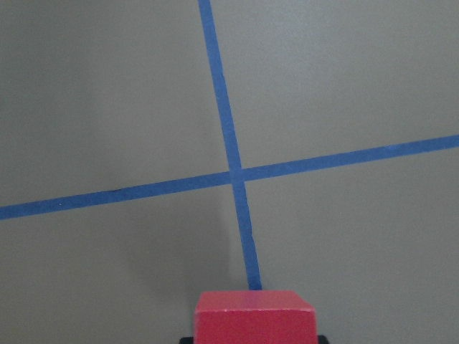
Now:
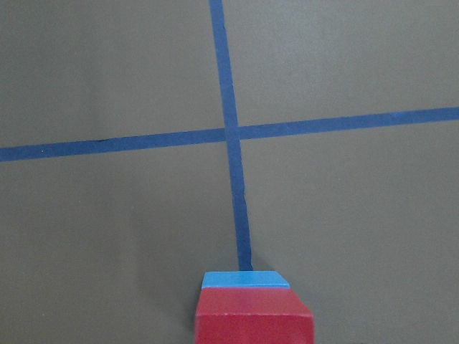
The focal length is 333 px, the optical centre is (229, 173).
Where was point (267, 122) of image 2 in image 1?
[269, 163]
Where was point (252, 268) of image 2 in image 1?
hidden
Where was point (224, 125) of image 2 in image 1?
[228, 169]
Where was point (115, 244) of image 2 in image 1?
[133, 288]
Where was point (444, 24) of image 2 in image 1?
[431, 57]
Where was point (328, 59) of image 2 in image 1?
[323, 99]
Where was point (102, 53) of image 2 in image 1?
[111, 108]
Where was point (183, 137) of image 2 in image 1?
[191, 182]
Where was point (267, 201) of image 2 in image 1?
[273, 238]
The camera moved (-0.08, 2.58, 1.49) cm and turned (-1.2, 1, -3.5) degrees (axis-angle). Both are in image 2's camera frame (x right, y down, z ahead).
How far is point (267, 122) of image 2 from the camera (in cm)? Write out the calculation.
Same point in image 1: (269, 163)
Lens distortion: small
Corrected for the turn = (269, 163) rotated by (1.2, -1, 3.5) degrees = (264, 158)
Parallax in y = 158 − 122 = 36 px
Pixels from centre = 158 − 173 = -15 px
Depth = (focal length × move down − pixels from centre × move ahead) / parallax = (333 × 2.58 − (-15) × 1.49) / 36 = (859.14 − (-22.35)) / 36 = 881.49 / 36 = 24.5 cm
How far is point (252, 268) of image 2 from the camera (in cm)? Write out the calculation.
Same point in image 1: hidden, so can't triangulate
Depth by eye ≈ 23.2 cm
